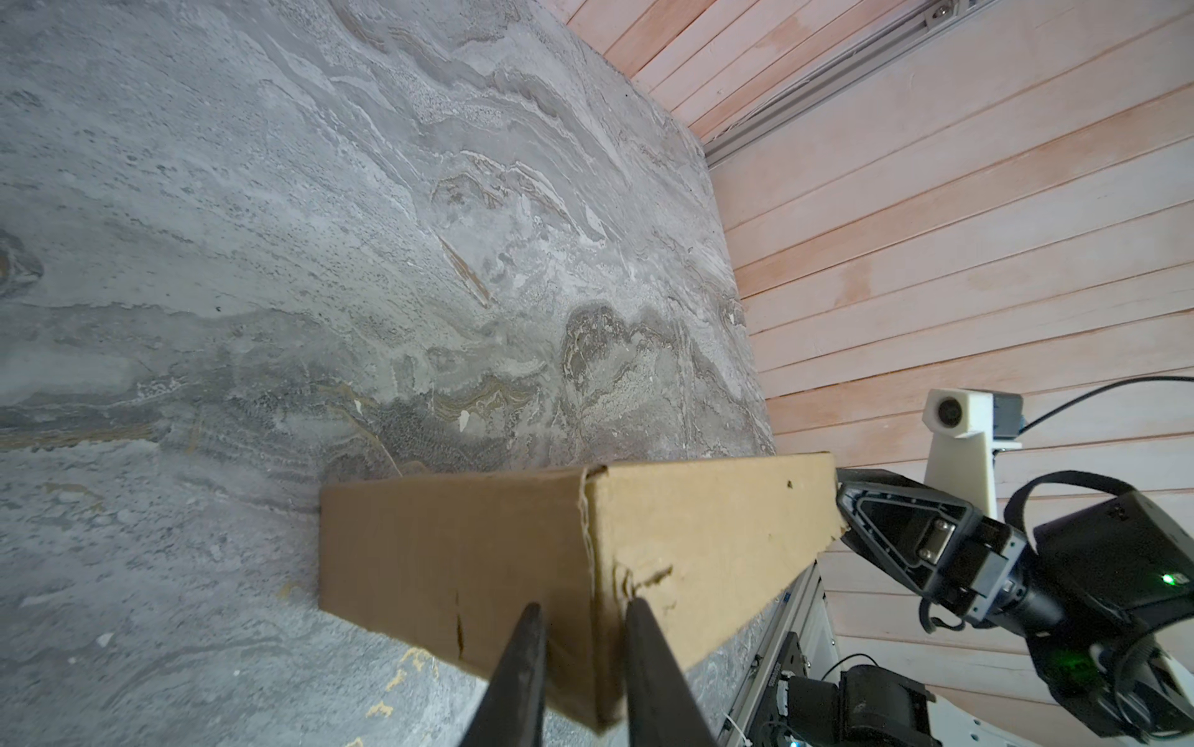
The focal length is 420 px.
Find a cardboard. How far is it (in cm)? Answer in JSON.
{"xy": [441, 551], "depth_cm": 13.1}
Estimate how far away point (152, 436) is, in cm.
15.6
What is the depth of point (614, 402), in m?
0.387
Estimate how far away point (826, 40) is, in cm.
62.0
